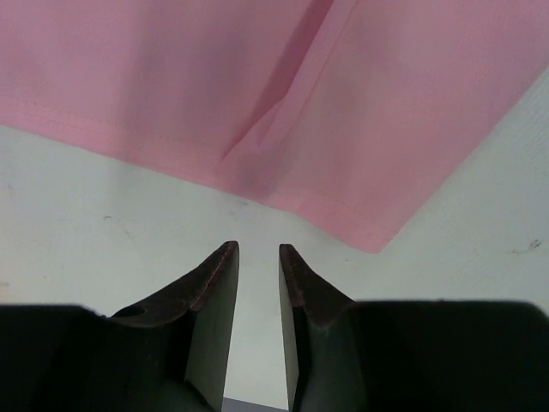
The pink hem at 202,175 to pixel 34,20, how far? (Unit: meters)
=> 0.097m
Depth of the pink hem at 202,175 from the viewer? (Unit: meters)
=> 0.184m
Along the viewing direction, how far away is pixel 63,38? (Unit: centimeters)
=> 14.3cm
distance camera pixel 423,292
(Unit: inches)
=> 9.6in
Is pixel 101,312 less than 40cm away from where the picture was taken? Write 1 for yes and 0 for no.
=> 1
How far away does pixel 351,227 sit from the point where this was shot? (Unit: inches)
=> 8.1in
